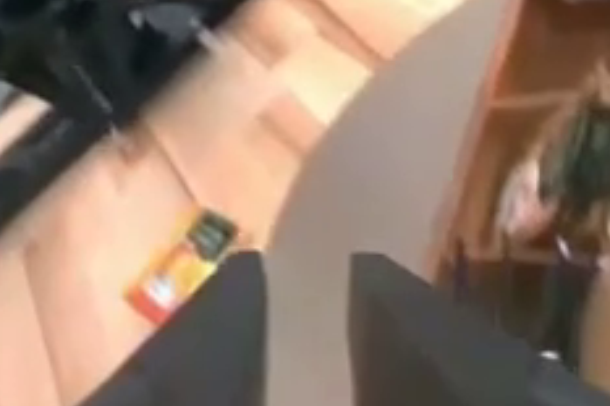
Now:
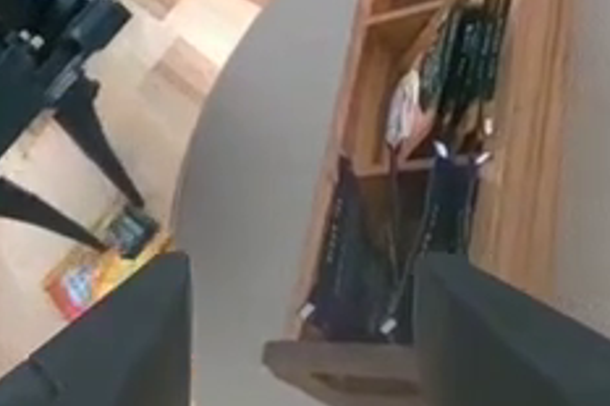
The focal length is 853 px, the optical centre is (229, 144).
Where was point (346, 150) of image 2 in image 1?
[460, 231]
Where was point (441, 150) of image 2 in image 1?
[562, 248]
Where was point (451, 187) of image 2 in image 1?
[569, 286]
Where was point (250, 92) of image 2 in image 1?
[354, 154]
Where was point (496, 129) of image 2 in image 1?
out of view
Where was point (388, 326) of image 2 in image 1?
out of view
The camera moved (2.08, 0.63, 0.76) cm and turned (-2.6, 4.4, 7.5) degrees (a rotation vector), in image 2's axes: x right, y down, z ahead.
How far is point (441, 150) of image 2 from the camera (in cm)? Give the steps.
In image 1: (562, 248)
Lens distortion: small
Corrected for the turn = (562, 248) rotated by (2.6, -4.4, -7.5) degrees = (496, 168)
Disparity in x = 496 - 441 = 55 px
Pixels from centre = 496 - 229 = 267 px
Depth = (focal length · move right - pixels from centre · move ahead) / disparity = (853 · 2.08 - 267 · 0.76) / 55 = (1774.24 - 202.92) / 55 = 1571.32 / 55 = 28.6 cm
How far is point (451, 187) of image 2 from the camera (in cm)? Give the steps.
In image 1: (569, 286)
Lens distortion: small
Corrected for the turn = (569, 286) rotated by (2.6, -4.4, -7.5) degrees = (506, 203)
Disparity in x = 506 - 451 = 55 px
Pixels from centre = 506 - 229 = 277 px
Depth = (focal length · move right - pixels from centre · move ahead) / disparity = (853 · 2.08 - 277 · 0.76) / 55 = (1774.24 - 210.52) / 55 = 1563.72 / 55 = 28.4 cm
